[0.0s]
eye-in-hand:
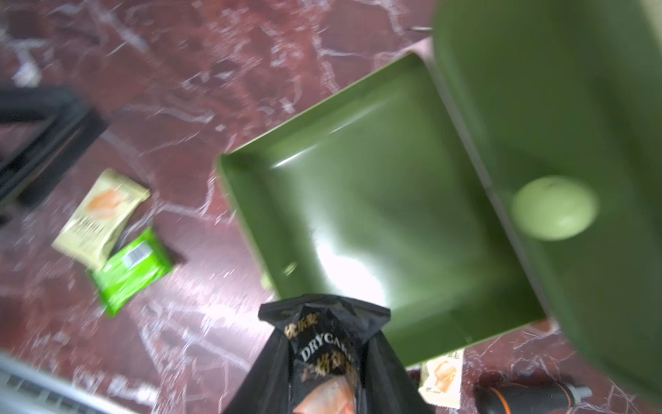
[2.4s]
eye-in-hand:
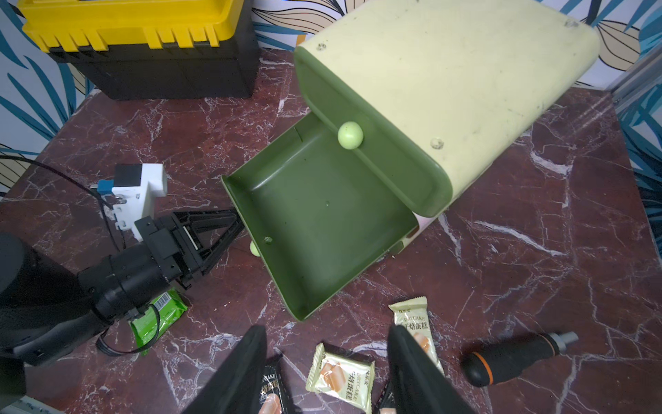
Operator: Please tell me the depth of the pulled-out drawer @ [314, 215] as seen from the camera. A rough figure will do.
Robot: 332 mm
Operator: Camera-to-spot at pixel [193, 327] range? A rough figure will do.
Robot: 340 mm
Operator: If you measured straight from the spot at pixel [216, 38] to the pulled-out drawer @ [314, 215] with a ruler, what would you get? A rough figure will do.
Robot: 312 mm
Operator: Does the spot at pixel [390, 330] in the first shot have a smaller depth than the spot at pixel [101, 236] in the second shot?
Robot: Yes
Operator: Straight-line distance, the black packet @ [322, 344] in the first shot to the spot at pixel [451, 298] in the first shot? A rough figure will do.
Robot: 172 mm
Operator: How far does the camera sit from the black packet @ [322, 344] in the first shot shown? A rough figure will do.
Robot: 81 mm
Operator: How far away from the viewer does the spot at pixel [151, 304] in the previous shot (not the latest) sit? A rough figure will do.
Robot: 260 mm
